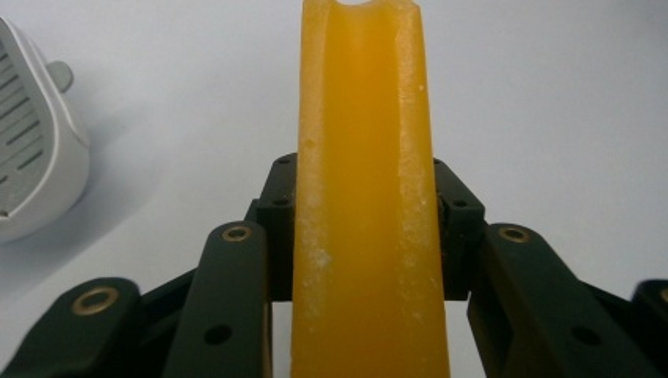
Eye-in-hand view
What distance is the slotted grille at <32, 158> from the camera at? Give it in millimetres. Roughly is fine.
172
Are the camera and the orange block at <366, 197> more than 30 mm apart?
yes
Can you see whether point <237, 170> or point <341, 158> is farther from the camera?
point <237, 170>
Can you measure the slotted grille at <32, 158> to point <523, 183>? Give it in millimetres. Roughly is fine.
287
what is distance of point <525, 136> to the camera
Give it in millimetres. Roughly is fine.
241
